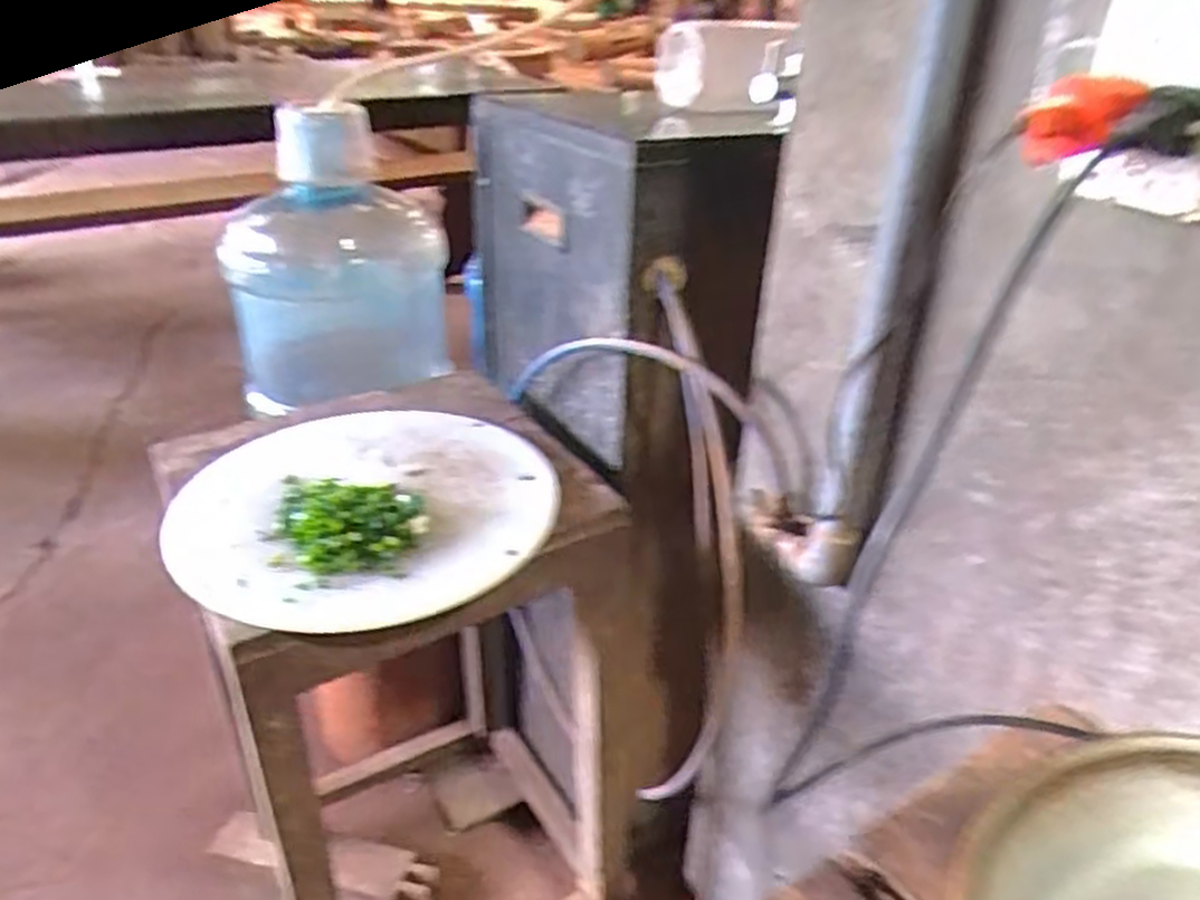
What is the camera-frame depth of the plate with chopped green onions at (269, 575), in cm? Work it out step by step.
Edge pixels: (161, 556), (559, 490)
Real size across the view ≈ 36.0 cm
Size in the image = √((559 − 161)² + (556 − 490)²) = 403 px
Focal length ≈ 860 px
Distance from the camera = focal length × real size / size in the image = 860 × 36.0 / 403 = 76.8 cm
